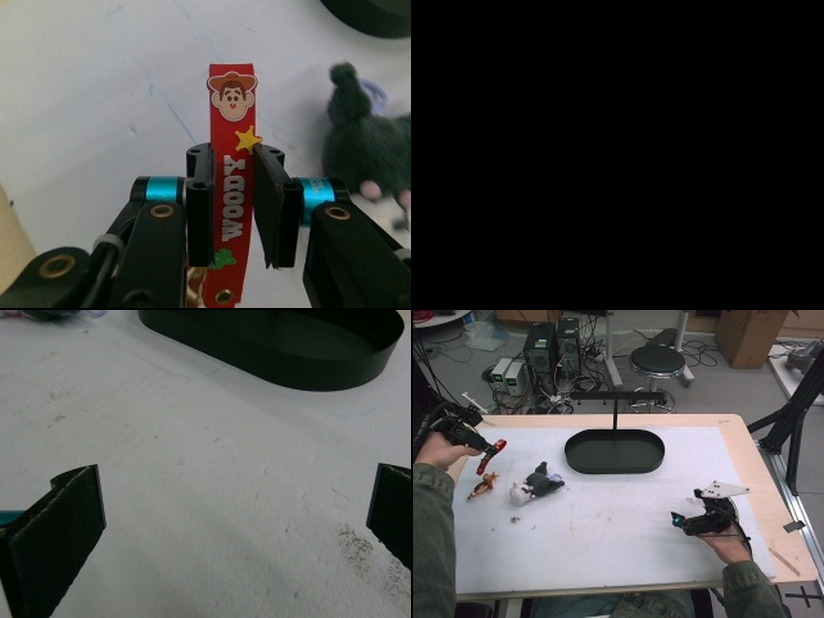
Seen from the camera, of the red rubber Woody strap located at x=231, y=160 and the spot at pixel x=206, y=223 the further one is the red rubber Woody strap located at x=231, y=160.
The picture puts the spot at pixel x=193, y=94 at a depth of 21 centimetres.
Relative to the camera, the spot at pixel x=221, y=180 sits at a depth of 11 centimetres.
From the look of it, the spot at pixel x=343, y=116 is 18 centimetres from the camera.
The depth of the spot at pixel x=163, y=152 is 21 centimetres.
